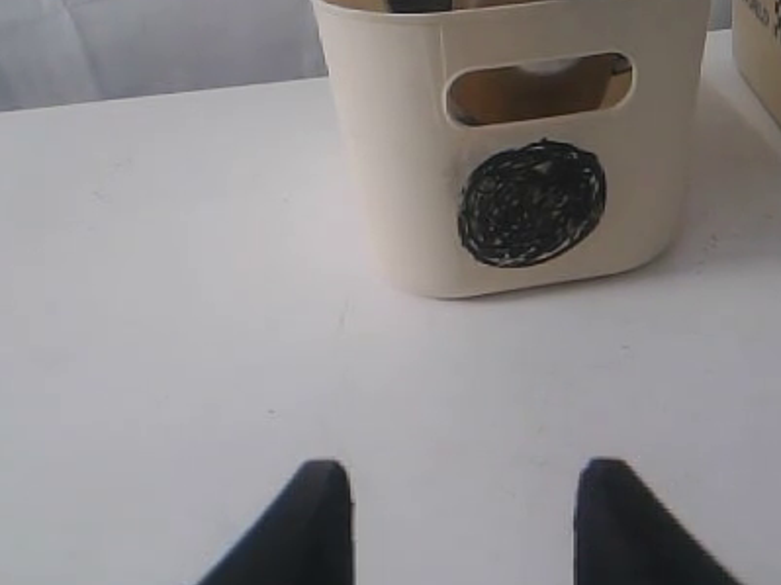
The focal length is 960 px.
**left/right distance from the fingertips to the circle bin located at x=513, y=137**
right by 0.028 metres

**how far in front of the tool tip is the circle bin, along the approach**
roughly 0.335 metres

